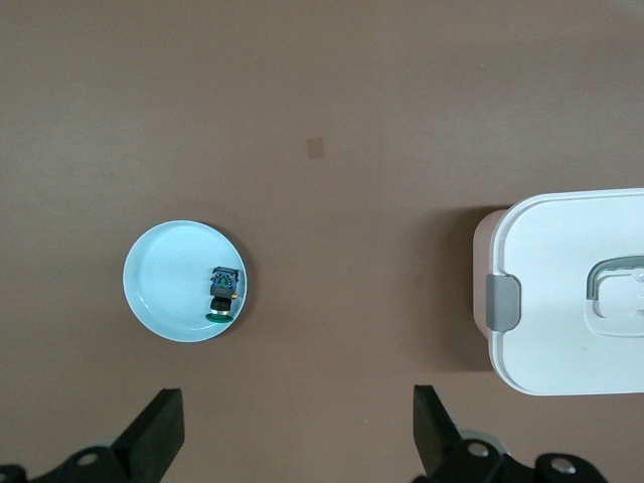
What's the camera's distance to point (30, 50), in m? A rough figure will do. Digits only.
0.55
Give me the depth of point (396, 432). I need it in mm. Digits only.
621
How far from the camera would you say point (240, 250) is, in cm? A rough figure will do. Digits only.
59
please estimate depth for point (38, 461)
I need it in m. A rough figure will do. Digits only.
0.64
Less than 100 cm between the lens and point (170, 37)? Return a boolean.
True
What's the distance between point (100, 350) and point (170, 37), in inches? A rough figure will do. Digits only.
19
